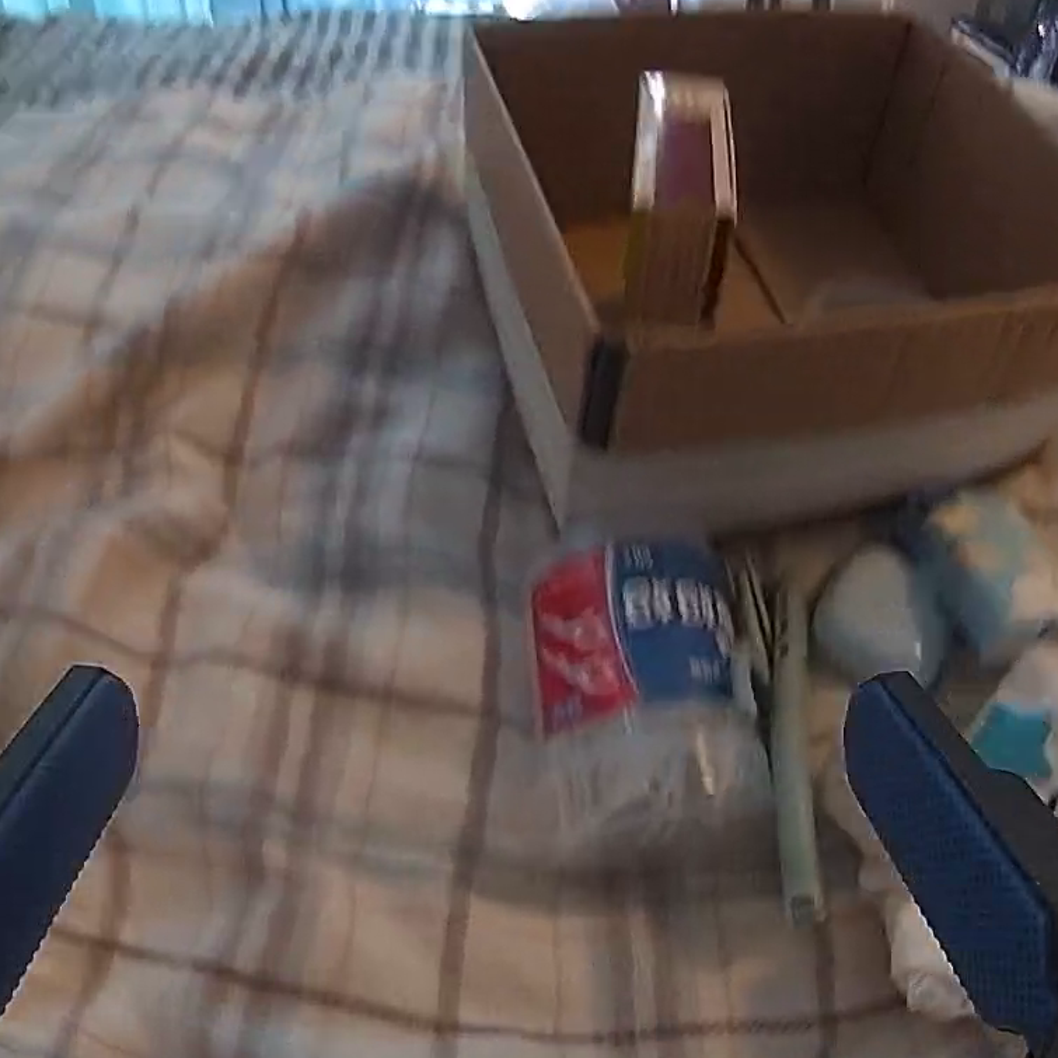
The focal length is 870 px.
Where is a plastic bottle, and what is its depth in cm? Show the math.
Position in the image: (635, 649)
Endpoints: (538, 715), (747, 684)
Size in the image = sqrt((747 - 538)^2 + (715 - 684)^2) = 211 px
True size: about 5.5 cm
Distance = focal length * true size / size in the image = 870 * 5.5 / 211 = 22.7 cm
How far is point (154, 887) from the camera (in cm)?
19.4
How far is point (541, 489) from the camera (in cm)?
29.6
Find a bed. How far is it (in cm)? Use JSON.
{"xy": [271, 453], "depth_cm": 29.4}
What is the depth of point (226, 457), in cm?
29.1
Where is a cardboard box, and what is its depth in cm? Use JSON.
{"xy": [802, 369], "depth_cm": 21.1}
